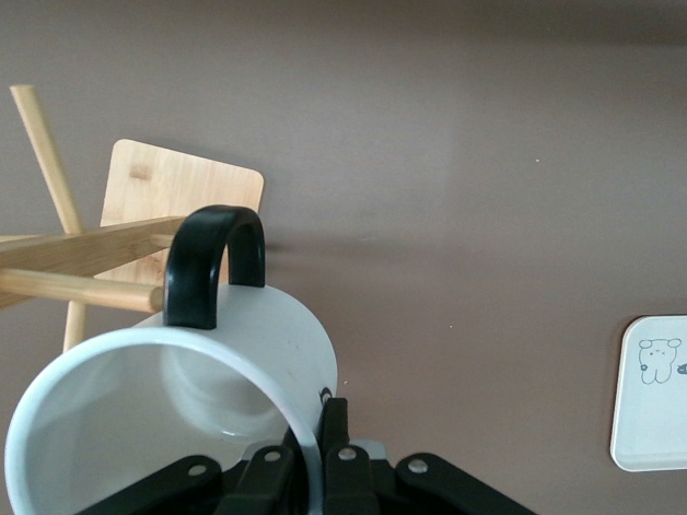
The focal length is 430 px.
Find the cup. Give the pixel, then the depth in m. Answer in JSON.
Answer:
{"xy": [161, 411], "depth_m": 0.185}

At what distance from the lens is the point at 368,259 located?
1.631 ft

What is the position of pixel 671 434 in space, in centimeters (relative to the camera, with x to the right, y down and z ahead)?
(45.0, 24.3, 56.9)

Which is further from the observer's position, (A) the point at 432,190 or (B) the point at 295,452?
(A) the point at 432,190

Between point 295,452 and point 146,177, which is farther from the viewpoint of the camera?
point 146,177

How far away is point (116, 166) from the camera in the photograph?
0.449 metres

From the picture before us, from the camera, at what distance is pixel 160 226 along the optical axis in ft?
1.195

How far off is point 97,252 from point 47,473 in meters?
0.154

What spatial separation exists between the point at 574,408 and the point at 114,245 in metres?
0.572

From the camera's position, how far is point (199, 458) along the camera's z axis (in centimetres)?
11.3

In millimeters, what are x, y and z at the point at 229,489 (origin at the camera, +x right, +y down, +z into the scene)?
(-30, 60, 108)

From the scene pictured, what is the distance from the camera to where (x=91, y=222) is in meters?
0.463

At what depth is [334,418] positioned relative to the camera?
0.465ft

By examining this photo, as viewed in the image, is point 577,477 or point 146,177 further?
point 577,477

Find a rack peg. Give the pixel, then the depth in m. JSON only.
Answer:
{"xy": [78, 289], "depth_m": 0.171}

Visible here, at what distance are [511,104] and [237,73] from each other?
0.308 metres

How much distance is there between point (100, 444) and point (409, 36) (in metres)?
0.468

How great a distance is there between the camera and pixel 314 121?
0.469 metres

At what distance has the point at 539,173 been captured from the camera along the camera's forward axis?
0.500 meters
